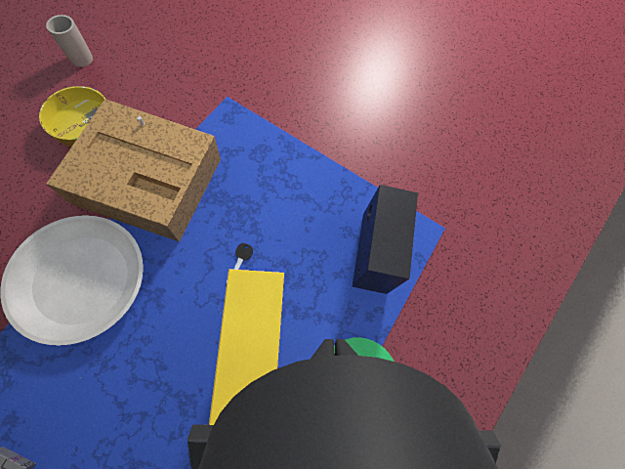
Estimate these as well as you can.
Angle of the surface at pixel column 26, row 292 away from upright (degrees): 55 degrees
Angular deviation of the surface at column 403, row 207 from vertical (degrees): 90 degrees
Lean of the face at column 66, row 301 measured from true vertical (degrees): 90 degrees
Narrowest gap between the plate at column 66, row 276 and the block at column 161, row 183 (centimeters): 0.7 centimetres
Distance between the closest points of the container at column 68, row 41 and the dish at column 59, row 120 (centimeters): 5.8 centimetres
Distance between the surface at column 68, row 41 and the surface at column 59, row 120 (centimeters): 10.2 centimetres
